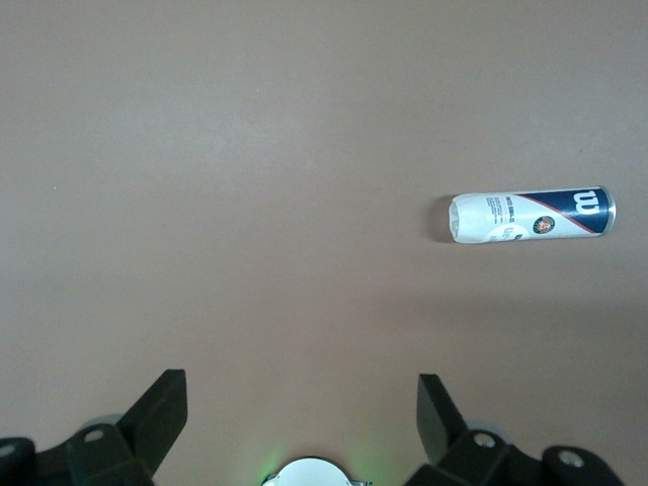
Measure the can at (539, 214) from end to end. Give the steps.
Actual size: about 22.8 cm
Endpoints: (449, 219), (616, 210)
Apparent size = sqrt((616 - 449)^2 + (219 - 210)^2) = 167 px
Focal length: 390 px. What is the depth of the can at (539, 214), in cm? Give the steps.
Depth = focal length * actual size / apparent size = 390 * 22.8 / 167 = 53.2 cm
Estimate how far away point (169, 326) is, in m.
0.690
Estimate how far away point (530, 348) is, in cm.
65.5
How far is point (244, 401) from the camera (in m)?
0.703
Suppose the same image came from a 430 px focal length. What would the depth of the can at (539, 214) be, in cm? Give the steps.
Depth = focal length * actual size / apparent size = 430 * 22.8 / 167 = 58.7 cm
